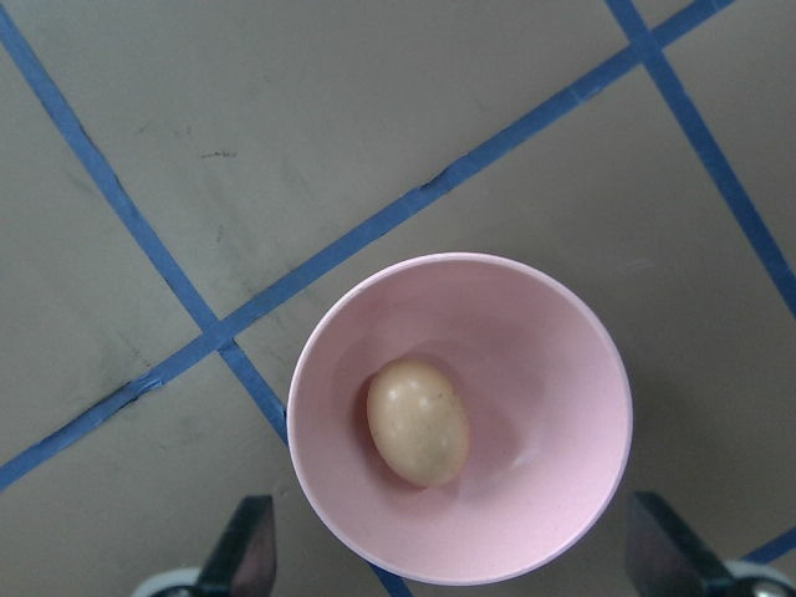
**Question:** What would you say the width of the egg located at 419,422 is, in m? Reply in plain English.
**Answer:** The breadth of the egg located at 419,422 is about 0.045 m.

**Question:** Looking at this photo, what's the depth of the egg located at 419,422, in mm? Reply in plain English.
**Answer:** The egg located at 419,422 appears at a camera distance of 246 mm.

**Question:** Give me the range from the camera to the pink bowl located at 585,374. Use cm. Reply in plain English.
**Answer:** The pink bowl located at 585,374 appears at a camera distance of 23.7 cm.

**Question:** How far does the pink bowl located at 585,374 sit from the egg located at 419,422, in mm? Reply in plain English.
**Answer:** The estimated distance from the pink bowl located at 585,374 to the egg located at 419,422 is 72 mm.

